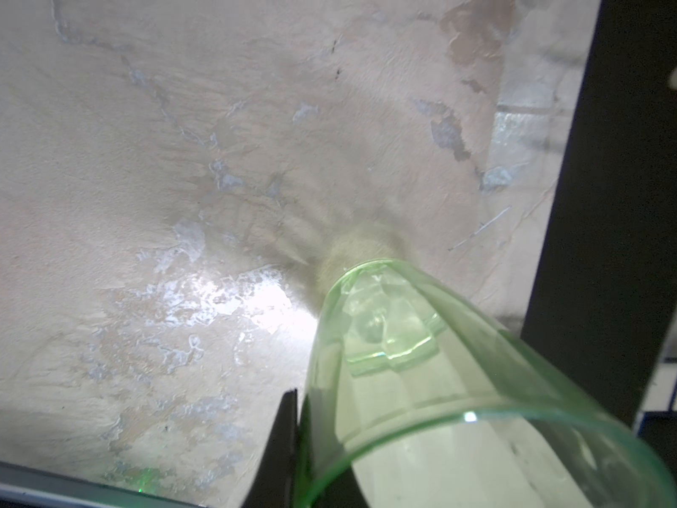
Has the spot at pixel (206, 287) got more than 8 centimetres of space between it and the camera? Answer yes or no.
yes

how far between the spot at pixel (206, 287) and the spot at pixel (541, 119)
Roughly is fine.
about 19 centimetres

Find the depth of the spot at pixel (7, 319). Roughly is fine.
about 13 centimetres

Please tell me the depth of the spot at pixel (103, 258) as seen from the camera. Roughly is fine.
about 13 centimetres

